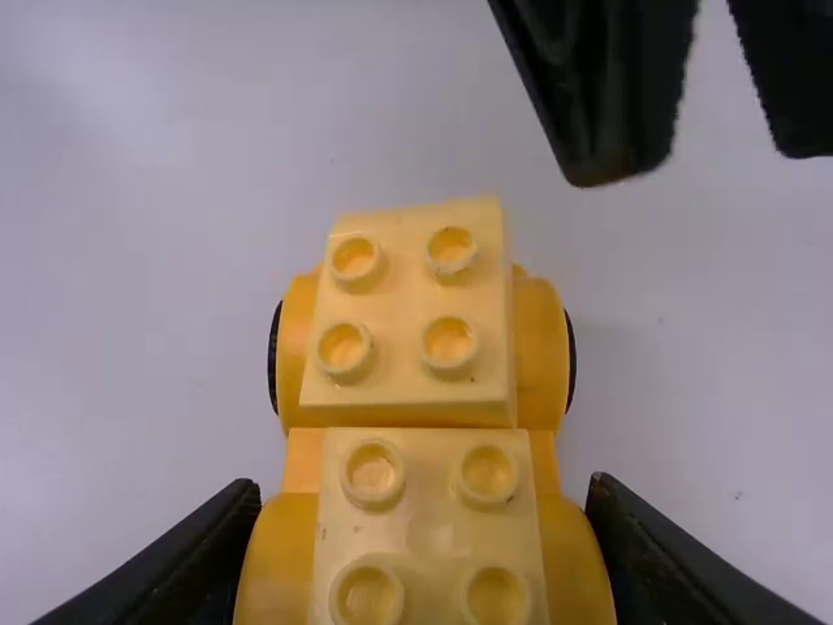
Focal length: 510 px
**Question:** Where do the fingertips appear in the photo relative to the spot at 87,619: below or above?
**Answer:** above

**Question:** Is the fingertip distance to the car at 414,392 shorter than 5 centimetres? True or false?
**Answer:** true

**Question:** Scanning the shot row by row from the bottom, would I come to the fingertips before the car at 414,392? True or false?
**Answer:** true

